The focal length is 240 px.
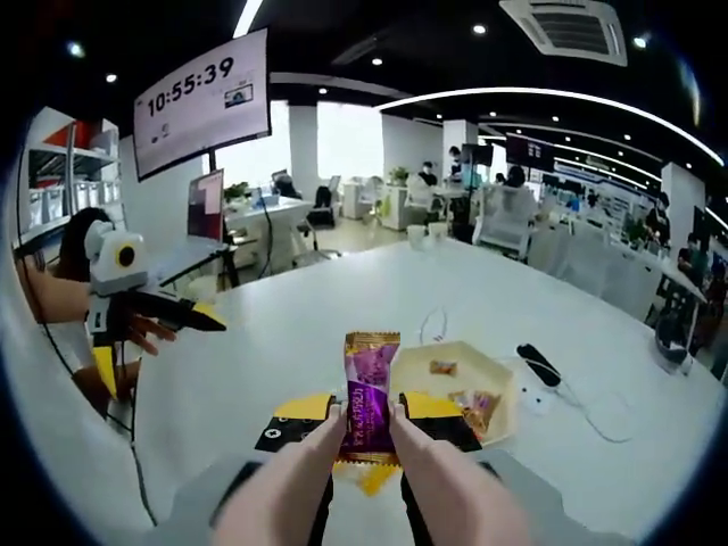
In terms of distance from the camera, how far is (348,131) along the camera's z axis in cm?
460.4

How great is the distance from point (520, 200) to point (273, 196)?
8.123 feet

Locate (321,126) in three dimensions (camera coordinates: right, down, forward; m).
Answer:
(-0.998, -3.276, 4.241)

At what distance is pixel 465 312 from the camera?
53.0 cm

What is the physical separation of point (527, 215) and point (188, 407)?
92.18 inches

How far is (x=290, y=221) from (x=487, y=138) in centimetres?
592.8

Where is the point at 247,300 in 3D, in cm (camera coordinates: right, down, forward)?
(-31.9, 4.8, 57.6)

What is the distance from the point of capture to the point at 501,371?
1.078 ft

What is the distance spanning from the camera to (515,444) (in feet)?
0.753

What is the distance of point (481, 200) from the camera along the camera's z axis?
1891mm

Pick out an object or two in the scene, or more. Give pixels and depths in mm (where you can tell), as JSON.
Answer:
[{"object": "purple packet", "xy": [366, 394], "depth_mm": 119}, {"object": "black remote", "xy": [537, 365], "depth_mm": 341}, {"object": "wall clock", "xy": [204, 102]}]

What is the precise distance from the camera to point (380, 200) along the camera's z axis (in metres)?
4.226

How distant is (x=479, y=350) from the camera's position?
0.364 metres

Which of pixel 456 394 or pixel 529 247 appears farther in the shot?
pixel 529 247

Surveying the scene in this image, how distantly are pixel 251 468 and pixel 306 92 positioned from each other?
5.520 metres

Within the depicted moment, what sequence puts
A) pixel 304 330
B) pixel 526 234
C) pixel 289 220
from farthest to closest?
pixel 289 220 → pixel 526 234 → pixel 304 330

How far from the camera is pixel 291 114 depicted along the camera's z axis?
3.795 meters

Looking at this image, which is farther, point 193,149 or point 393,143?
point 393,143
